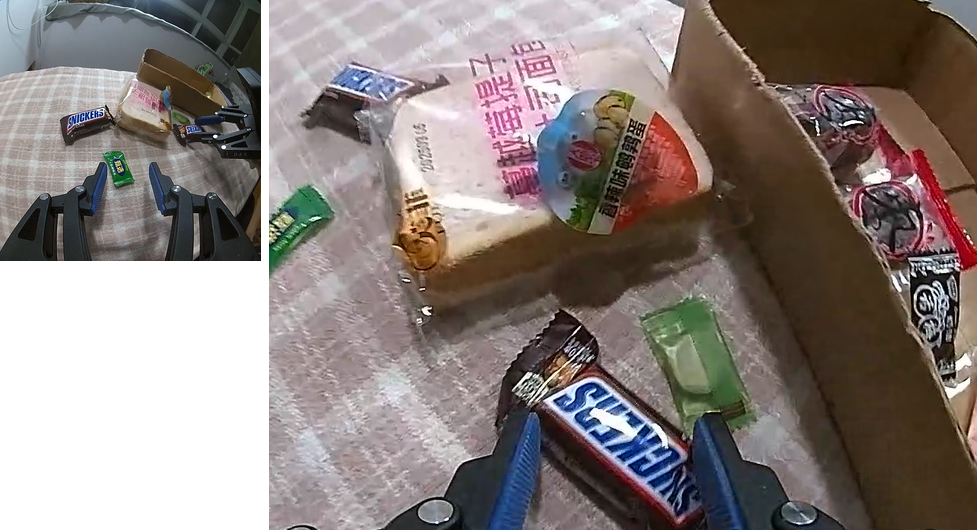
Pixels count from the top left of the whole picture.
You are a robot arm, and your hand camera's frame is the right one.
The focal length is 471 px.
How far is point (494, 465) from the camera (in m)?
0.094
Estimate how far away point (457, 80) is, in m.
0.147
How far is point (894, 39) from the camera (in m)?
0.193
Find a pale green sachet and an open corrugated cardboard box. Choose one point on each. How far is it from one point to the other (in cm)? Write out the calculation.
Pale green sachet: pixel (697, 368), depth: about 14.9 cm
Open corrugated cardboard box: pixel (762, 166), depth: about 13.9 cm
Gap in the image plane: about 6.7 cm
Depth gap = 14.9 - 13.9 = 1.0 cm
Distance = sqrt(gap in the image plane^2 + depth gap^2) = sqrt(6.7^2 + 1.0^2) = 6.8 cm
